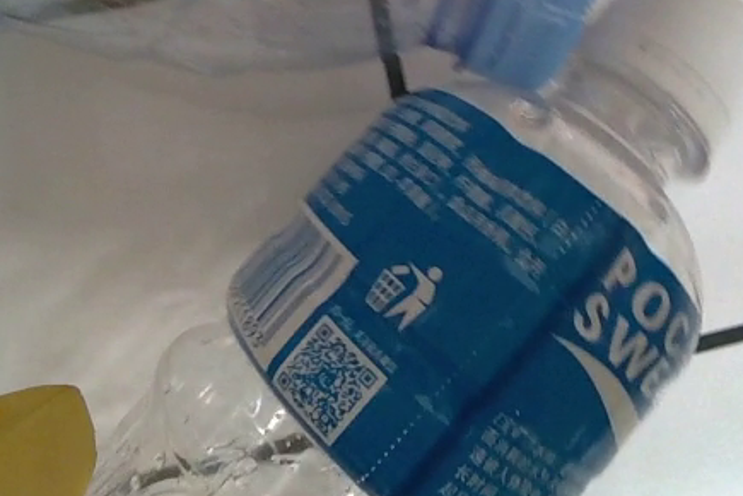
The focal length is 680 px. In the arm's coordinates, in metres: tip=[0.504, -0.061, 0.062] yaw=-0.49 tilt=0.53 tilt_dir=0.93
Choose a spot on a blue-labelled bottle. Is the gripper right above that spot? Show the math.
Blue-labelled bottle: at (438, 353)
Spot straight below the gripper: (423, 422)
Error right in the picture ~ 0.001 m
Error up in the picture ~ 0.012 m
Picture right, in the arm's axes = (cos(yaw), sin(yaw)) = (cos(-0.49), sin(-0.49)) = (0.882, -0.471)
Picture up, in the arm's axes = (-sin(yaw), cos(yaw)) = (0.471, 0.882)
Move = error right * picture right + error up * picture up = 0.001 * (0.882, -0.471) + 0.012 * (0.471, 0.882) = (0.007, 0.010) m
New position = tip + move = (0.504, -0.061) + (0.007, 0.010) = (0.511, -0.051) m
Distance to move = sqrt(0.007**2 + 0.010**2) = 0.012 m
Lined up (within 0.02 m)? 0.012 < 0.02, so yes
